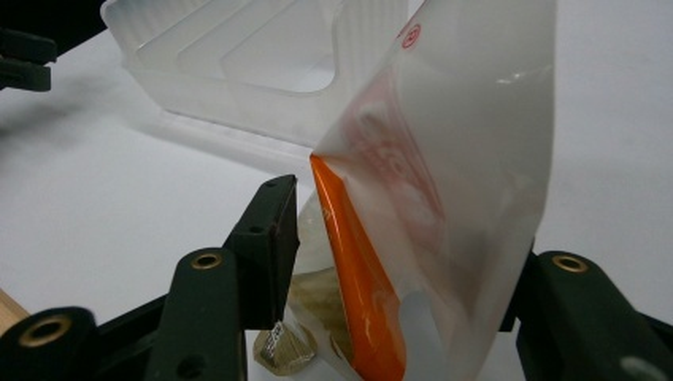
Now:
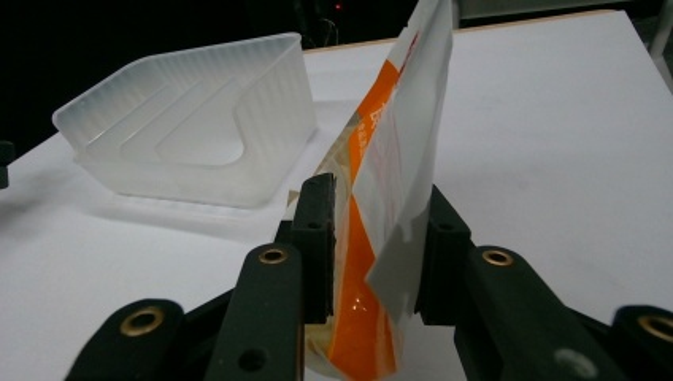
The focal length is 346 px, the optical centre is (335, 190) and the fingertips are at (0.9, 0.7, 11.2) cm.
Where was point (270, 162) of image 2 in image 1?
[358, 99]
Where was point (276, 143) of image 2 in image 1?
[369, 76]
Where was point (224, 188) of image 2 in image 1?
[297, 121]
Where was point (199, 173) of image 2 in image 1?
[271, 99]
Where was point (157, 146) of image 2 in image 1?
[223, 59]
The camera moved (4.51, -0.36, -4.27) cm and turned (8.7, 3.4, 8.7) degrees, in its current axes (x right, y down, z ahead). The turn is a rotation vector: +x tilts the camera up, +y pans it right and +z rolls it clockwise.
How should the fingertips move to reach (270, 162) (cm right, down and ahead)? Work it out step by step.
Match in image 1: (358, 99)
Lens distortion: small
Without the rotation = (358, 99) rotated by (-8.7, -3.4, -8.7) degrees = (327, 153)
Shift in x = 327 - 270 = 57 px
Pixels from centre = 327 - 335 = -8 px
Depth = (focal length × move right - pixels from centre × move ahead) / shift = (346 × 4.51 - (-8) × (-4.27)) / 57 = (1560.46 - 34.16) / 57 = 1526.3 / 57 = 26.8 cm
Right of the camera = (x - centre x) × depth / focal length = (270 - 335) × 26.8 / 346 = -5.0 cm
Down from the camera = (y - centre y) × depth / focal length = (162 - 190) × 26.8 / 346 = -2.2 cm
From the fingertips = (right, down, depth) - fingertips = (-5.0, -2.2, 26.8) - (0.9, 0.7, 11.2) = (-5.9, -2.9, 15.6) cm
Between the fingers? no
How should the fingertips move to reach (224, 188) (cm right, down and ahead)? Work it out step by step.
Match in image 1: (297, 121)
Lens distortion: small
Without the rotation = (297, 121) rotated by (-8.7, -3.4, -8.7) degrees = (271, 182)
Shift in x = 271 - 224 = 47 px
Pixels from centre = 271 - 335 = -64 px
Depth = (focal length × move right - pixels from centre × move ahead) / shift = (346 × 4.51 - (-64) × (-4.27)) / 47 = (1560.46 - 273.28) / 47 = 1287.18 / 47 = 27.4 cm
Right of the camera = (x - centre x) × depth / focal length = (224 - 335) × 27.4 / 346 = -8.8 cm
Down from the camera = (y - centre y) × depth / focal length = (188 - 190) × 27.4 / 346 = -0.2 cm
From the fingertips = (right, down, depth) - fingertips = (-8.8, -0.2, 27.4) - (0.9, 0.7, 11.2) = (-9.7, -0.9, 16.2) cm
Between the fingers? no
